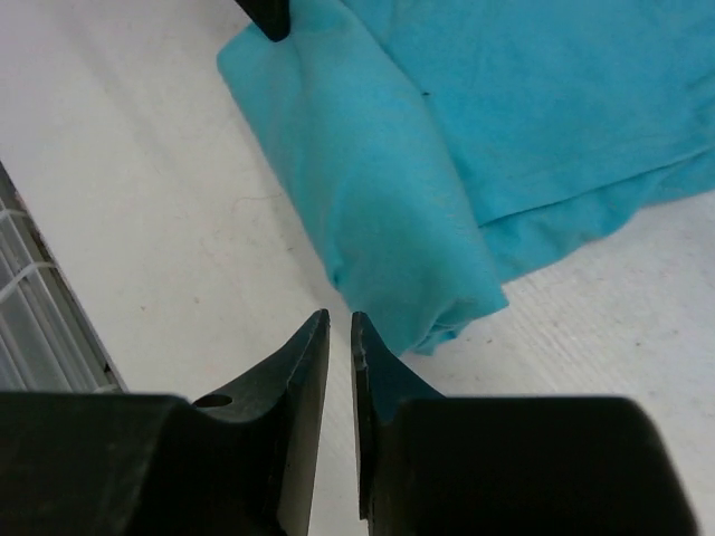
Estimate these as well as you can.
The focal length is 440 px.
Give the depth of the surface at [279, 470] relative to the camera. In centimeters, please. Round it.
7
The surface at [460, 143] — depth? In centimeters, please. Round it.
22
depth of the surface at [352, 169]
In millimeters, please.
184
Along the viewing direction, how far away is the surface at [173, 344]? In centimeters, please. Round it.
26
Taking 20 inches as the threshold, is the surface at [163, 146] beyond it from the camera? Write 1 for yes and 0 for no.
0
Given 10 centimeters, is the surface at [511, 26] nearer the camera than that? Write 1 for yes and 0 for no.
0
